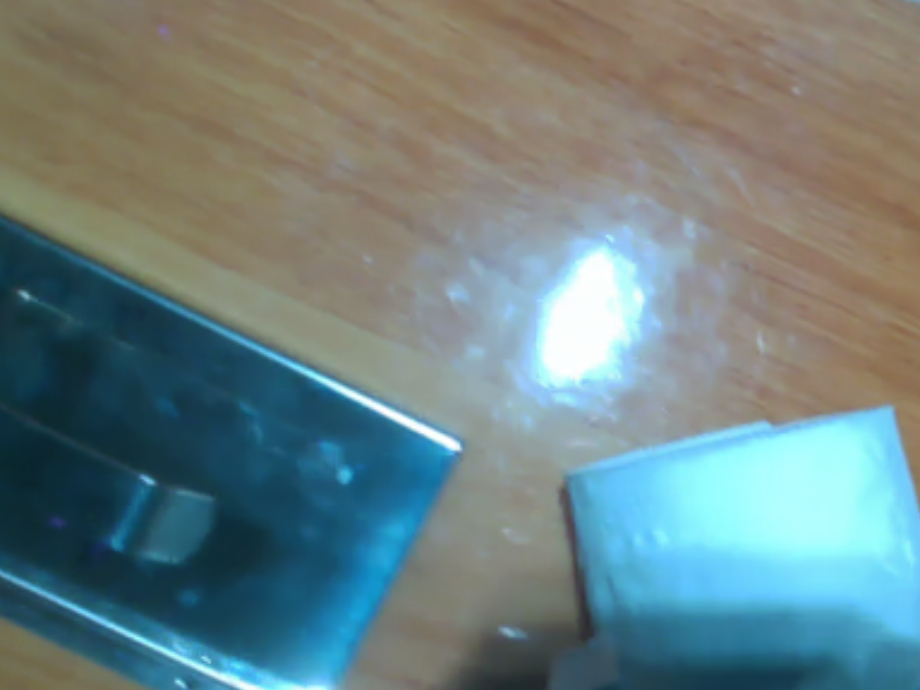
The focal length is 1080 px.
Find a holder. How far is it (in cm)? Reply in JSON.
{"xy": [94, 494], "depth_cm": 29.7}
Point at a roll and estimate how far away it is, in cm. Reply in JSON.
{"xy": [755, 552], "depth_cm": 22.7}
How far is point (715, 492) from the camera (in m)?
0.231
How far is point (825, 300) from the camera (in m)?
0.316
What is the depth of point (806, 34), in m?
0.322
